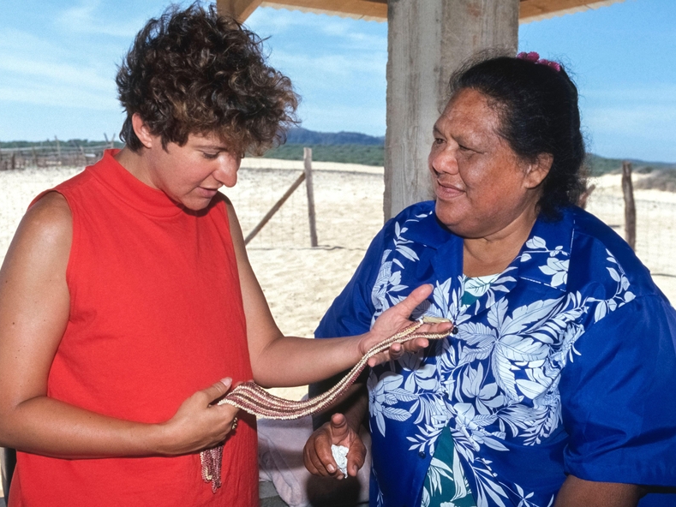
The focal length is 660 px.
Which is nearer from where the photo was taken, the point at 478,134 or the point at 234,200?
the point at 478,134

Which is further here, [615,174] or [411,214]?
[615,174]

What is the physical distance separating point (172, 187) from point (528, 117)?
115 cm

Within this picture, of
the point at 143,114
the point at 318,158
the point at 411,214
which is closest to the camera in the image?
the point at 143,114

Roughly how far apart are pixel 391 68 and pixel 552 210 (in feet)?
4.36

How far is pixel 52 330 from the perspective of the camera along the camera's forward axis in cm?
160

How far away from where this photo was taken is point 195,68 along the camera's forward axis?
1.70 m

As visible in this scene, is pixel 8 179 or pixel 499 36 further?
pixel 8 179

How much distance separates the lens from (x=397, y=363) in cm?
226

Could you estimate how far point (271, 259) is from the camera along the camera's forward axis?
11993mm

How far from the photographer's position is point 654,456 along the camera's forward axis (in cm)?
183

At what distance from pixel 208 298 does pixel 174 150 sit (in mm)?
445

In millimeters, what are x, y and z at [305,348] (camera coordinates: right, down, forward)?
(-107, 310, 2154)

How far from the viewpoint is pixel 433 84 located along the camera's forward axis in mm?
3037

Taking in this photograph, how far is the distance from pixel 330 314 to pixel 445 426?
26.2 inches

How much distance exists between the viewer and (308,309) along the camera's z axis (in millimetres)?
9094

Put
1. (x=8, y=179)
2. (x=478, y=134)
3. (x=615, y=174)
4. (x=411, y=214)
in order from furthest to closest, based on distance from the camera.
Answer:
(x=615, y=174) → (x=8, y=179) → (x=411, y=214) → (x=478, y=134)

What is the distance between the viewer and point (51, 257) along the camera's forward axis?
158cm

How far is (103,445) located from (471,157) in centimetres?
140

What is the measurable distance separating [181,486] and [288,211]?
52.1 ft

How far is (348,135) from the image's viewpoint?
79.5 m

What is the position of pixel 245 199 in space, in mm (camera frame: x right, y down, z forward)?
(-2769, -1628, 19689)

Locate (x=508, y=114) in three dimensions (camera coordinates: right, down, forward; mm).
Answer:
(554, -452, 2136)
